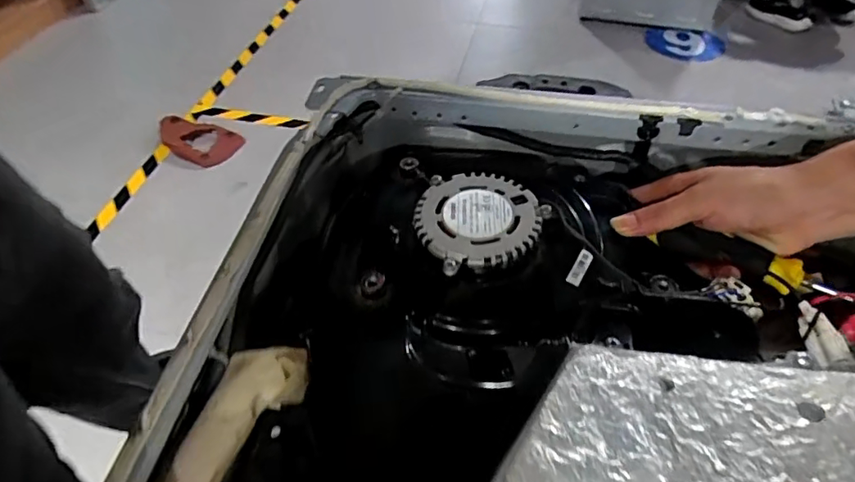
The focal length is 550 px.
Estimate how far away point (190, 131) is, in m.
1.65
